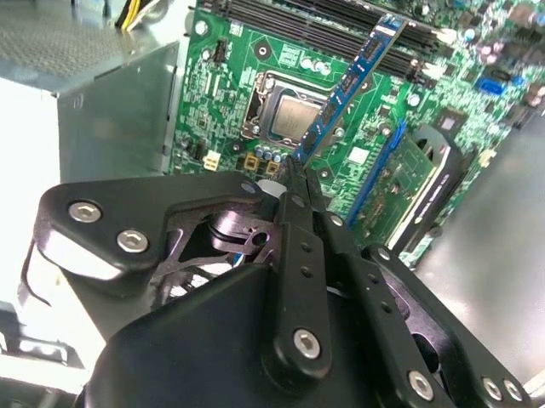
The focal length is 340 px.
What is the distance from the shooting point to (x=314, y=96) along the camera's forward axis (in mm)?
242

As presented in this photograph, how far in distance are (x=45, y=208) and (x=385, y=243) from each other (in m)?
0.20

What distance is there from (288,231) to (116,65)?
119 millimetres

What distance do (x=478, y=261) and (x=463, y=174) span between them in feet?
0.22

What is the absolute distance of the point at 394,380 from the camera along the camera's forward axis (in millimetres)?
66

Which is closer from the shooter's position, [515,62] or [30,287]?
[30,287]

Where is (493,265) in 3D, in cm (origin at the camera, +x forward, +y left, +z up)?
(24.0, -16.0, -4.6)

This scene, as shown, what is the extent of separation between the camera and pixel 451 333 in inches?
3.75

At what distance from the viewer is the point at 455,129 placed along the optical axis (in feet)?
0.83

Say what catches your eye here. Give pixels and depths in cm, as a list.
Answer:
- long black slot sockets [298, 20]: 21.8 cm

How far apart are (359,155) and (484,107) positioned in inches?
3.72

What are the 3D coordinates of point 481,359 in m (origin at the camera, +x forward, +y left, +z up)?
(0.089, -0.056, -0.042)

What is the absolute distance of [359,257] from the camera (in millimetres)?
105

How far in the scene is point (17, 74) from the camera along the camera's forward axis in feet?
0.38

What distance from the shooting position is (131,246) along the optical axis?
72 mm

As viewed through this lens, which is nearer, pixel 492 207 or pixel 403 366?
pixel 403 366

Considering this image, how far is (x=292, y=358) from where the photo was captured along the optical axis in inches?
2.38

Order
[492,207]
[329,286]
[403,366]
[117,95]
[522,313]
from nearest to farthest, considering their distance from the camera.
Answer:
[403,366], [329,286], [117,95], [522,313], [492,207]
